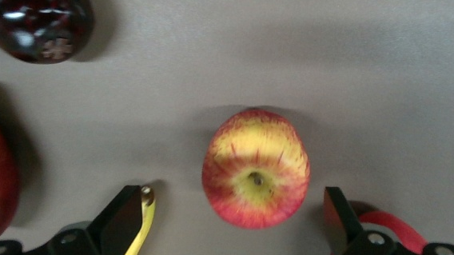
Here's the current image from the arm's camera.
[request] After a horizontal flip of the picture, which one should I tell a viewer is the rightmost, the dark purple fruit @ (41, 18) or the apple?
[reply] the dark purple fruit
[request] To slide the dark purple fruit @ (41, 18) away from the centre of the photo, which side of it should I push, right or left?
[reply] right
